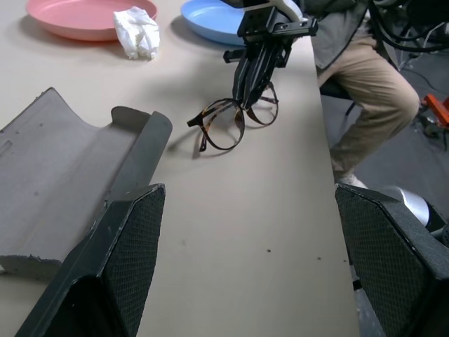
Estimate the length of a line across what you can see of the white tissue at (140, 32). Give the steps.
True size ≈ 5.8 cm
Opposite edges: (118, 39), (159, 28)
Size in pixels = √((159 − 118)² + (39 − 28)²) = 42 px
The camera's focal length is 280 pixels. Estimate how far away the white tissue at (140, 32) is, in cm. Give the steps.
Distance from the camera = focal length × true size / size in pixels = 280 × 5.8 / 42 = 38.7 cm
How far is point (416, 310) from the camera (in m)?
0.060
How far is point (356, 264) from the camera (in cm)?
8.7
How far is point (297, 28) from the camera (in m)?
0.267
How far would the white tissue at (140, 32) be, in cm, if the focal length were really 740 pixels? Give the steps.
Distance from the camera = focal length × true size / size in pixels = 740 × 5.8 / 42 = 102.2 cm
